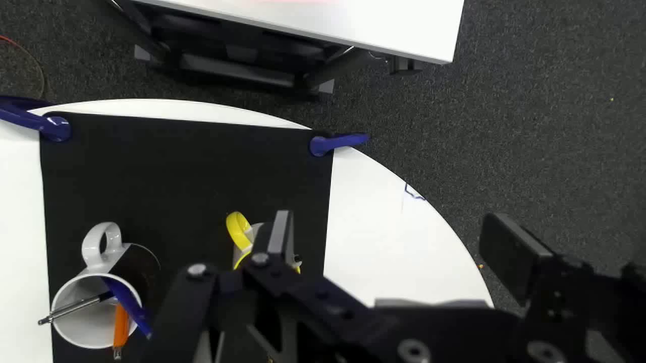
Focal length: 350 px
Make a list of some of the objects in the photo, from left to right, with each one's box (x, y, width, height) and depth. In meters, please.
1. white table: [0, 99, 493, 264], 0.551 m
2. blue clamp: [0, 103, 71, 39], 0.415 m
3. silver pen: [38, 291, 76, 34], 0.384 m
4. black mat: [40, 112, 292, 251], 0.467 m
5. white mug: [51, 222, 109, 127], 0.417 m
6. blue marker: [102, 277, 50, 62], 0.389 m
7. orange pen: [113, 304, 16, 57], 0.386 m
8. white table: [135, 0, 328, 64], 0.495 m
9. blue clamp: [309, 133, 60, 24], 0.492 m

